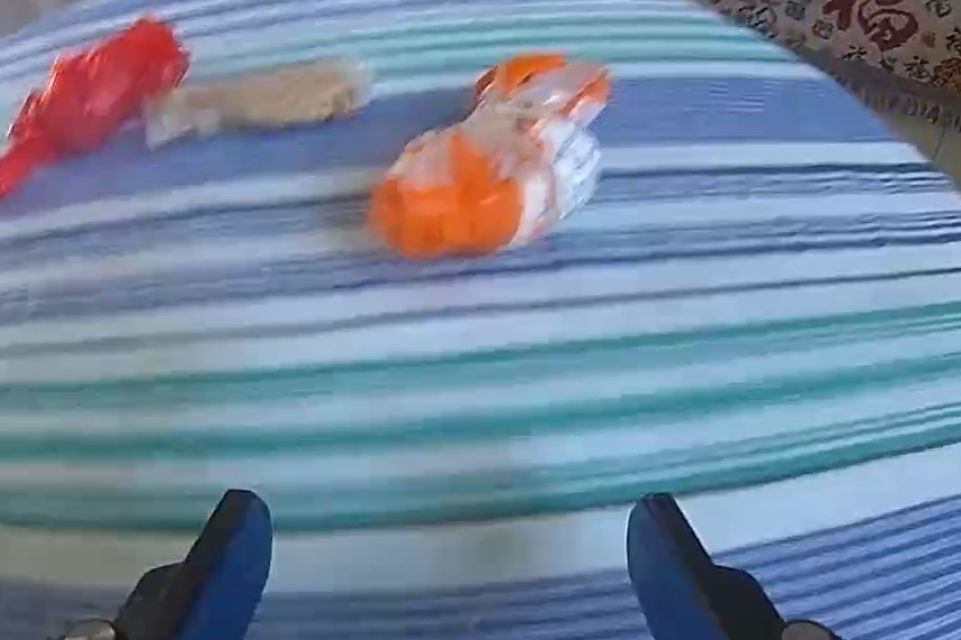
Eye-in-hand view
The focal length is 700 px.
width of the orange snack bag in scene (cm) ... 3.8
